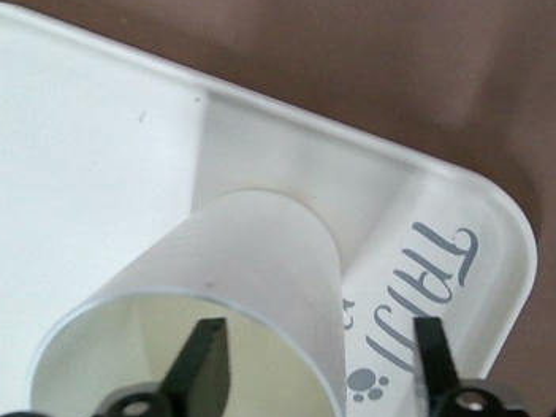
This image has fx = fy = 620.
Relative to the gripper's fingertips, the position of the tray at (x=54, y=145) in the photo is higher.
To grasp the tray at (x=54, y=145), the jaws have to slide left.
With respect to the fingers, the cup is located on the left.
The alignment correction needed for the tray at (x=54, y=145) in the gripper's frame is 9.5 cm left and 4.6 cm up.
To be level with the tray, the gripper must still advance 5.6 cm.
